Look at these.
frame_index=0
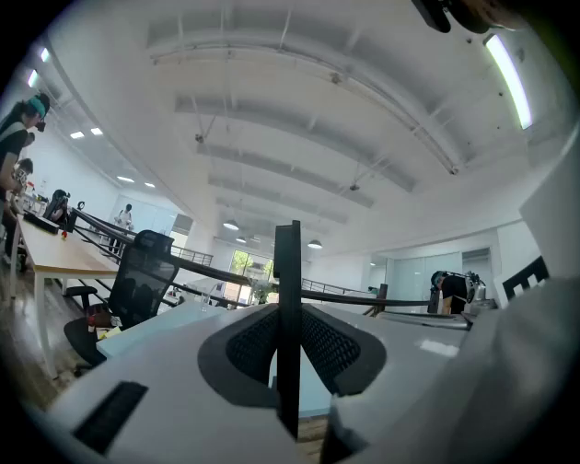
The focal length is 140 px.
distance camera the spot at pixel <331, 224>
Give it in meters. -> 5.81 meters
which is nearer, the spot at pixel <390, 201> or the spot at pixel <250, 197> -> the spot at pixel <390, 201>
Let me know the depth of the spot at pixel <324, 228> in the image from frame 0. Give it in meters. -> 6.37 meters
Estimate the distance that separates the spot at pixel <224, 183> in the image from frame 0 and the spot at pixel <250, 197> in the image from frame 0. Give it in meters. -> 1.18 meters
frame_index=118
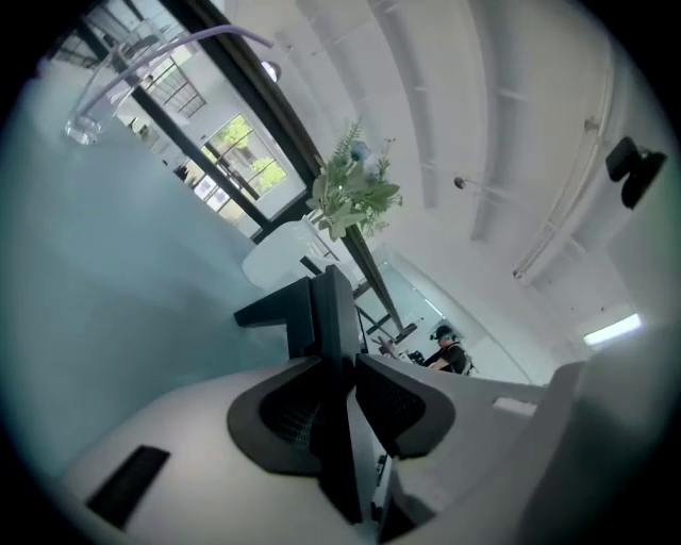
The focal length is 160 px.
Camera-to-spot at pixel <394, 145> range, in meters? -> 3.16 meters
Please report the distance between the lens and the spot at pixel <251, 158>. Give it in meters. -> 5.48 meters
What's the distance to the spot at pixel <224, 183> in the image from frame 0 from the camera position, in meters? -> 4.81 meters
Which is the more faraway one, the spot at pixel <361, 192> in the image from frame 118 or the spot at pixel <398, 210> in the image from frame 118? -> the spot at pixel <398, 210> in the image from frame 118
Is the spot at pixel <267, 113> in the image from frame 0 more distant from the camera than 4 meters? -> no
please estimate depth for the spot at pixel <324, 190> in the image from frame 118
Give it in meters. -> 0.25 meters
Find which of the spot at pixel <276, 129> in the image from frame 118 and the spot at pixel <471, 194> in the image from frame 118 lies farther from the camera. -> the spot at pixel <471, 194> in the image from frame 118
